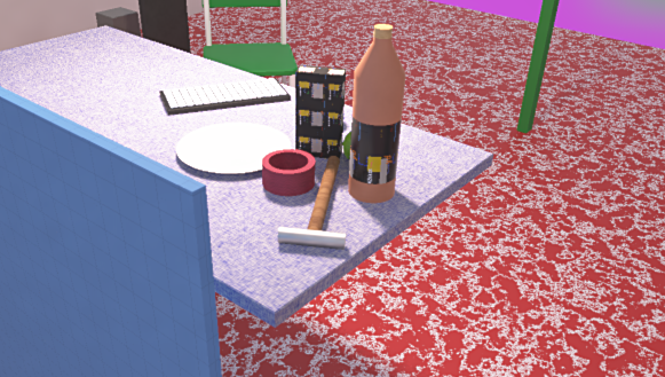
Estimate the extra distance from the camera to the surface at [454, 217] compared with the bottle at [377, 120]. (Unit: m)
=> Close to 1.72 m.
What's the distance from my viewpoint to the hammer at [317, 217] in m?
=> 1.11 m.
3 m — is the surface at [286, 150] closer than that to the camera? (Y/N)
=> Y
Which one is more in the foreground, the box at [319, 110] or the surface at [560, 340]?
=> I'd say the box at [319, 110].
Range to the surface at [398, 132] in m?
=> 1.16 m, roughly.
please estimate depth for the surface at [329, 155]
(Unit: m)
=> The camera is 1.35 m from the surface at [329, 155].
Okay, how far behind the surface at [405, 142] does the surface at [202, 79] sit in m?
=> About 0.30 m further away.
